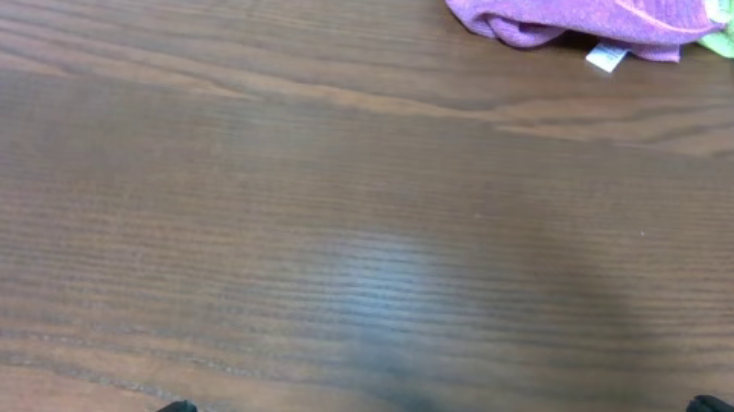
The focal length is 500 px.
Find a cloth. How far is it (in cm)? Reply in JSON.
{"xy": [652, 17], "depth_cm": 32.7}
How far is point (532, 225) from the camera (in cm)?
26.1
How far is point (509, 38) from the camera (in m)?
0.341
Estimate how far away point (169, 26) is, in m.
0.318
